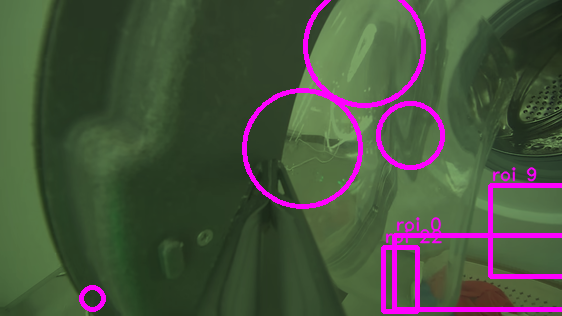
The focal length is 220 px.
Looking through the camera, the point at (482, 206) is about 430 mm away.
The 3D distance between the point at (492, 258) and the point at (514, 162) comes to 243 mm.
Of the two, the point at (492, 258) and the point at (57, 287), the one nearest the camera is the point at (492, 258).
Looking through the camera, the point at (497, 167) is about 399 mm away.
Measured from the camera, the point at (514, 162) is 383 mm away.
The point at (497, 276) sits 417 mm from the camera.
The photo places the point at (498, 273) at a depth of 413 mm.
